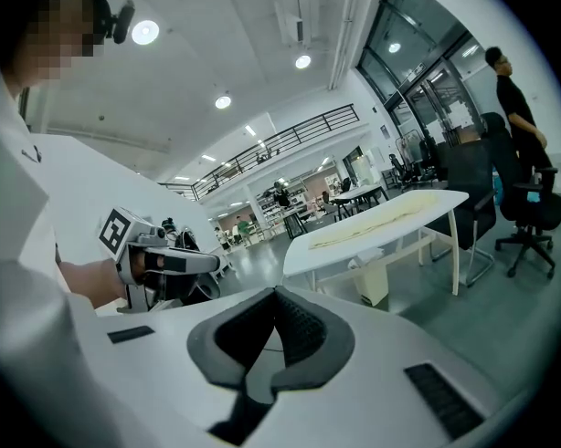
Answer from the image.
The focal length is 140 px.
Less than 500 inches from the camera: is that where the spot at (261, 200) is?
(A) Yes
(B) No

(A)

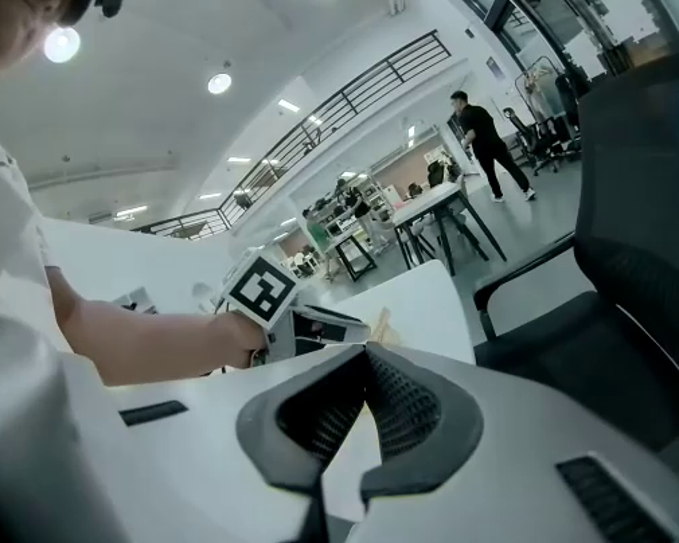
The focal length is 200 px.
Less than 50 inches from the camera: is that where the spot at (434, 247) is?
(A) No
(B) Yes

(A)

